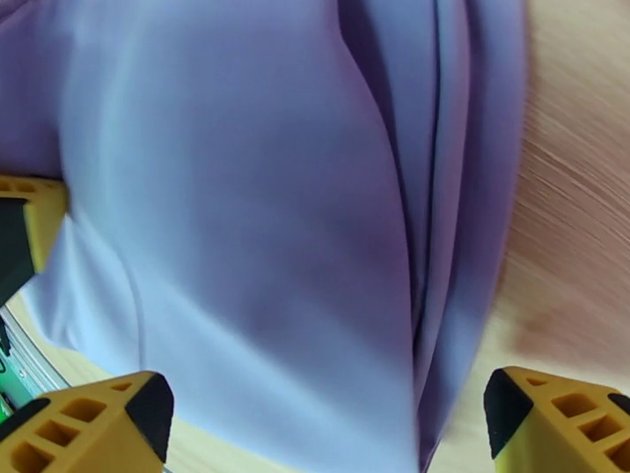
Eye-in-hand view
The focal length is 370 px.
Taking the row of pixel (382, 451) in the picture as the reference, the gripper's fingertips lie above it.
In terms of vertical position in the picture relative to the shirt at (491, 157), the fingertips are further down.
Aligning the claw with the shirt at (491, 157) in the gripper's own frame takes 4.0 cm right and 5.8 cm up.
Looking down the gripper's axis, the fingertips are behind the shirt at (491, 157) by 2.6 cm.
